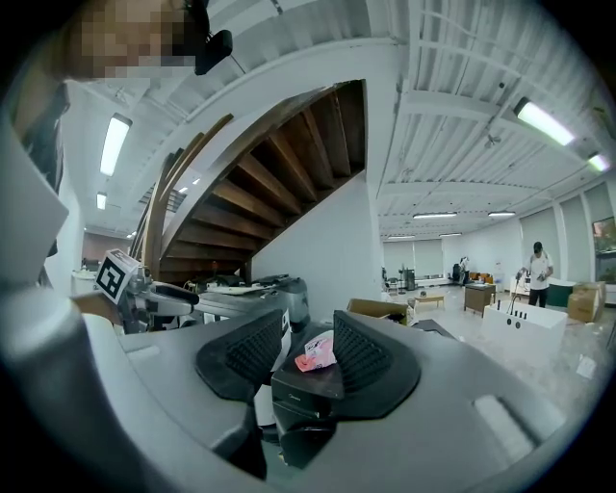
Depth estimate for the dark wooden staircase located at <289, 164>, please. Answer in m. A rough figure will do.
In camera coordinates, the dark wooden staircase located at <289, 164> has a depth of 1.1 m.
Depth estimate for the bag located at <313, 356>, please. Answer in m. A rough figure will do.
In camera coordinates, the bag located at <313, 356> has a depth of 0.5 m.
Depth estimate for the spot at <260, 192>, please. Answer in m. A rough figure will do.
In camera coordinates, the spot at <260, 192> has a depth of 1.3 m.
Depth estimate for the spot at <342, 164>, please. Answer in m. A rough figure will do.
In camera coordinates, the spot at <342, 164> has a depth of 1.5 m.
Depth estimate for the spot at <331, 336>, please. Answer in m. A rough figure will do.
In camera coordinates, the spot at <331, 336> has a depth of 0.6 m.
